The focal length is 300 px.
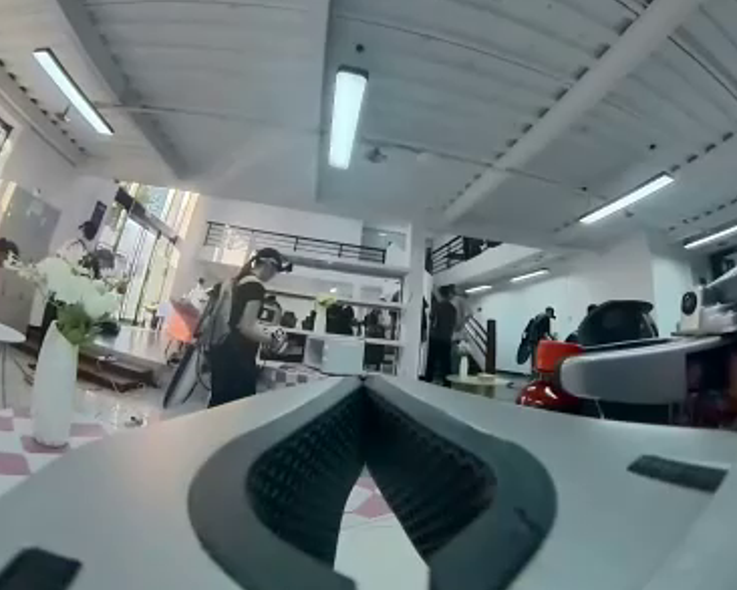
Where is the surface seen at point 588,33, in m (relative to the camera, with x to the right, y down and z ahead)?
(1.473, -1.595, 1.219)

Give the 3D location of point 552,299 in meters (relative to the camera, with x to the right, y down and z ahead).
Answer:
(3.287, 0.194, 5.056)

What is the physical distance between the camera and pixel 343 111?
6.069 ft

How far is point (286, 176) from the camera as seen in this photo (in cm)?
359.7

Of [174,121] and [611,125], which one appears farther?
[174,121]

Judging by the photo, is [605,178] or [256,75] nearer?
[256,75]

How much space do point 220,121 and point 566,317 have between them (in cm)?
614.7

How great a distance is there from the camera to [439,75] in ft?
6.01

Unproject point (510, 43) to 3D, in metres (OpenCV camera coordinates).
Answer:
(0.972, -1.614, 1.446)

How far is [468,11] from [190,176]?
4.00 m

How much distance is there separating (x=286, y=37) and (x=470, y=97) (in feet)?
4.96

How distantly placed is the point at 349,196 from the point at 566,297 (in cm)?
430.4

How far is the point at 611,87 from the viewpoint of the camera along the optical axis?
1.44 meters

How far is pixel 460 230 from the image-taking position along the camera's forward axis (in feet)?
13.96

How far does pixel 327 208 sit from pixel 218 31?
8.462 feet

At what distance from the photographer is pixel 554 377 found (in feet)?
0.58

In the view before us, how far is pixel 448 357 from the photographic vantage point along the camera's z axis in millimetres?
4450

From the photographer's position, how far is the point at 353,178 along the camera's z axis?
3524mm

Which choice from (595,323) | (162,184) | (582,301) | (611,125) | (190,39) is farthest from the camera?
(582,301)

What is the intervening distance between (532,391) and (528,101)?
2.66m

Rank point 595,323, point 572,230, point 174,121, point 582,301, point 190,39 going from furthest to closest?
point 582,301 > point 572,230 > point 174,121 > point 190,39 > point 595,323

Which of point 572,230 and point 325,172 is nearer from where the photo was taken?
point 325,172

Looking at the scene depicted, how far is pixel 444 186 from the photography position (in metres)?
3.51
